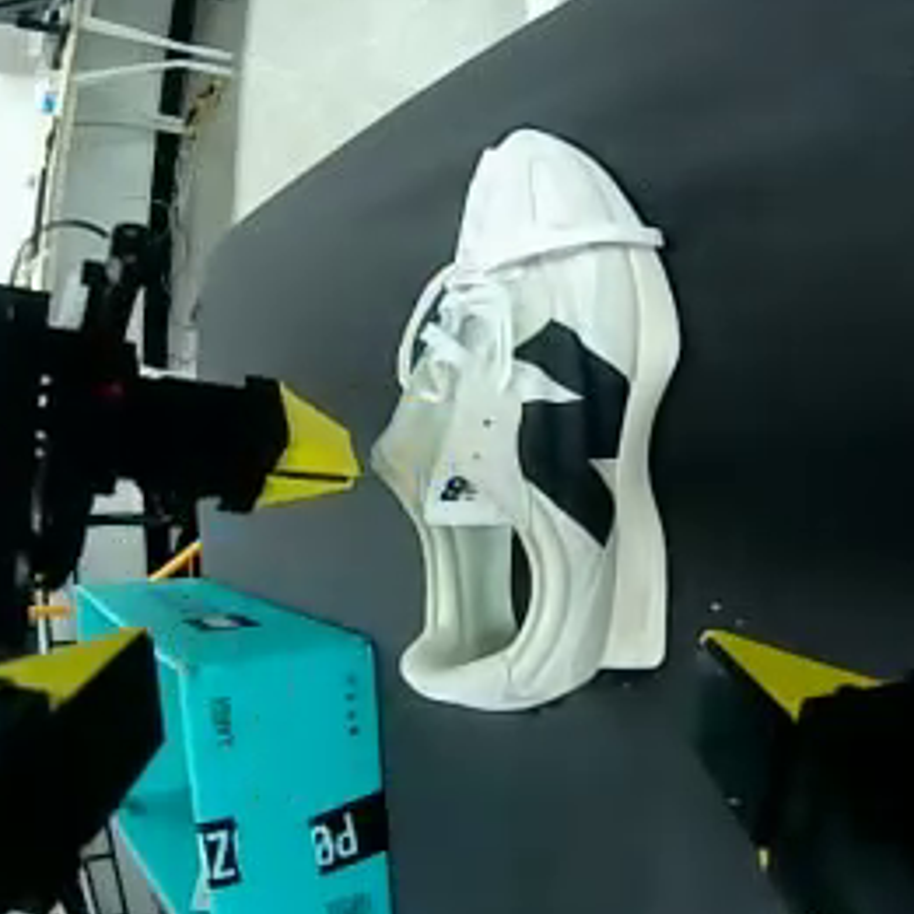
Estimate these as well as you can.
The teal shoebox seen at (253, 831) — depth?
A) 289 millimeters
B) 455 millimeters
B)
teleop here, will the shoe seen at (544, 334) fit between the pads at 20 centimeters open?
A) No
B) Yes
B)
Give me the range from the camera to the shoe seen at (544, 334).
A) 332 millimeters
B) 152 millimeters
A)
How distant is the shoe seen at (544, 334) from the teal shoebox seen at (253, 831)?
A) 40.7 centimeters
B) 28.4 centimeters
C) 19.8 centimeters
A)
